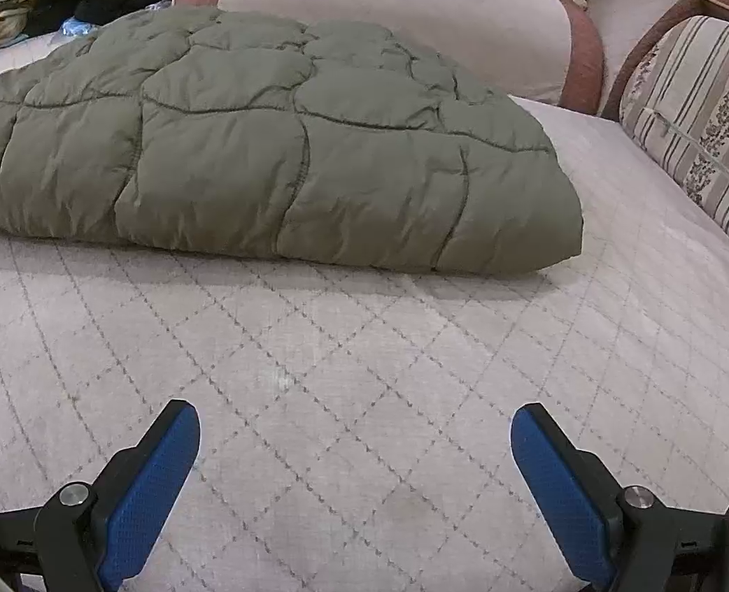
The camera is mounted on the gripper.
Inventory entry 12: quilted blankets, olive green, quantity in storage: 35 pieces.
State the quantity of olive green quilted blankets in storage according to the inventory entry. The inventory entry lists 35 pieces in storage.
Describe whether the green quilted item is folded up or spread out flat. The green quilted item is folded up into a thick, puffy bundle.
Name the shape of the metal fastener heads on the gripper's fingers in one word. Round
What's the distance to the spot located at x=398, y=13 from the camera position? Answer in cm. 58.9 cm
Pixel x=465, y=527 from the spot located at x=398, y=13, distance? Answer in cm. 70.2 cm
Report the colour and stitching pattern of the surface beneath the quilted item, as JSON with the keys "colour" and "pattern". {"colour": "off-white", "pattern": "diamond"}
